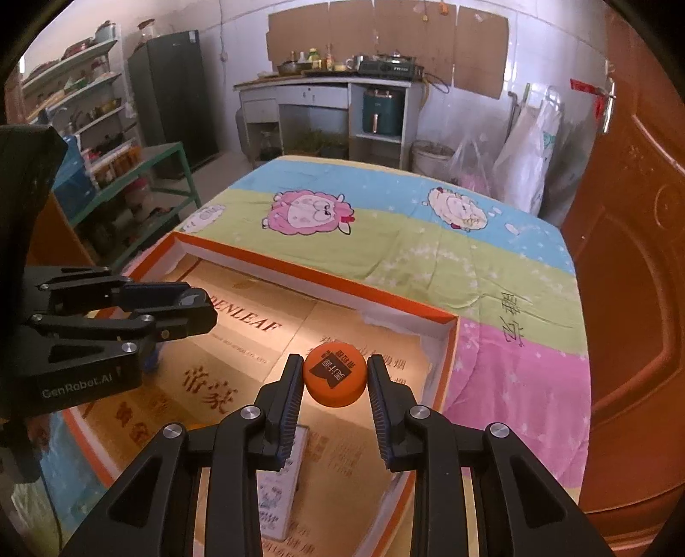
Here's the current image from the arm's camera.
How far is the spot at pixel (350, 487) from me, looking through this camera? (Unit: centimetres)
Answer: 12.7 centimetres
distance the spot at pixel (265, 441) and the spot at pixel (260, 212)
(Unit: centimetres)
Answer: 30.6 centimetres
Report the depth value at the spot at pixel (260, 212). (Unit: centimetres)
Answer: 32.5 centimetres
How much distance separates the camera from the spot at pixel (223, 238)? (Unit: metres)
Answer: 0.290 metres
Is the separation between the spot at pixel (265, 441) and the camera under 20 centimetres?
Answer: Yep
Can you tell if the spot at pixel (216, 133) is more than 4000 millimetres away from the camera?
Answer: Nope
